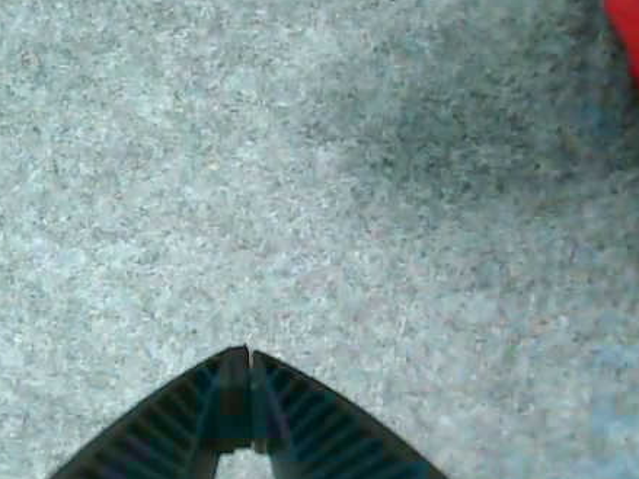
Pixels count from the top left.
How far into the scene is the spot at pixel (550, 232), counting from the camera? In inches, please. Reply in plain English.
The depth is 7.0 inches.
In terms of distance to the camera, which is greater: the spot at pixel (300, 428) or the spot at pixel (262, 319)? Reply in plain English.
The spot at pixel (262, 319) is further away.
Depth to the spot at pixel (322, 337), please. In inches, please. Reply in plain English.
It's about 7.6 inches away.
